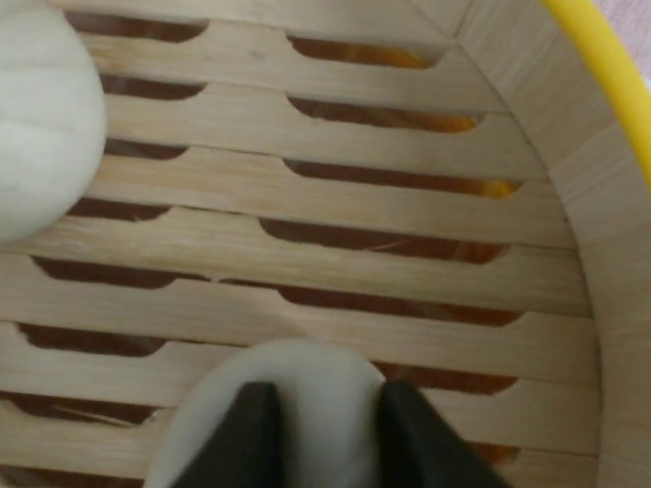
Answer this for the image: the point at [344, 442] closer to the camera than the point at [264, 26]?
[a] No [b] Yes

[b]

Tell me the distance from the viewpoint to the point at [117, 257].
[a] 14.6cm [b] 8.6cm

[a]

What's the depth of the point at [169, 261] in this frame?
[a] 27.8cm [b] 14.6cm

[b]

